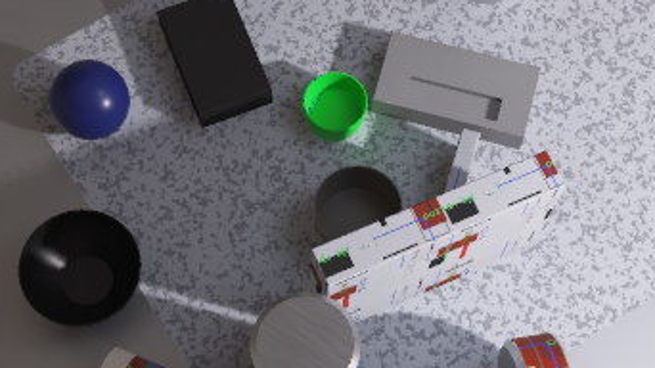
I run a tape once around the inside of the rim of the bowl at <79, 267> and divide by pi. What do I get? 0.08 m.
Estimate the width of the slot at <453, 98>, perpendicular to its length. 0.02 m.
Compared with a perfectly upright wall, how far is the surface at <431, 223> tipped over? 90 degrees.
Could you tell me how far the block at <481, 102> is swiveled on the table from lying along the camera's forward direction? 78 degrees.
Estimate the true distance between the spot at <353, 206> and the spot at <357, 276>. 0.14 m.
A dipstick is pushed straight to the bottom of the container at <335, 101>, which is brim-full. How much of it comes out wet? 0.02 m.
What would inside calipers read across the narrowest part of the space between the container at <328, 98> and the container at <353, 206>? 0.04 m.
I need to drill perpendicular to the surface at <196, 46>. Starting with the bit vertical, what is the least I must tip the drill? 0 degrees.
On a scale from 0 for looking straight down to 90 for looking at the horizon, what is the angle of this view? 22 degrees.
